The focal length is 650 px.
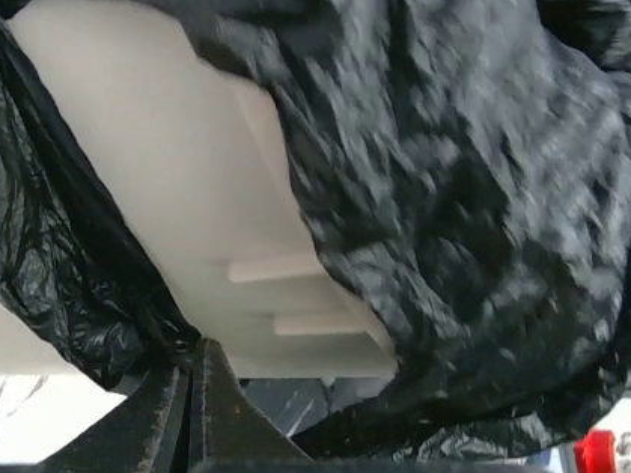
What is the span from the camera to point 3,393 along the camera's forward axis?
0.302 metres

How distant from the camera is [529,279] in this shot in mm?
122

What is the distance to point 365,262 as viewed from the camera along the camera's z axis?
0.385 feet

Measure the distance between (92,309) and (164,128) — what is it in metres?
0.039

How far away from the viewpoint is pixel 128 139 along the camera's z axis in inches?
4.93

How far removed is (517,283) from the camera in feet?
0.401

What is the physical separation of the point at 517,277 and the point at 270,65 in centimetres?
5.8

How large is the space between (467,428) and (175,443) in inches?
3.07

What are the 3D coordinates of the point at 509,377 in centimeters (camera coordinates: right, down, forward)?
(3.7, 2.7, 13.0)

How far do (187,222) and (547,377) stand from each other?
0.076 metres

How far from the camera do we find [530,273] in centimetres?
12.2

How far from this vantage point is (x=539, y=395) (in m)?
0.134

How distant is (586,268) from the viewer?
0.123 metres

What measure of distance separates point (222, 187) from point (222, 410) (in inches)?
1.89

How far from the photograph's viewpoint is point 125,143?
0.125 meters

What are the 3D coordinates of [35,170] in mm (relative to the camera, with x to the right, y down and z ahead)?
(-54, -13, 120)

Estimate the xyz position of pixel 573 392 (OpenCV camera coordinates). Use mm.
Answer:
(50, 31, 133)

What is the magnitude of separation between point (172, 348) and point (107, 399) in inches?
10.07
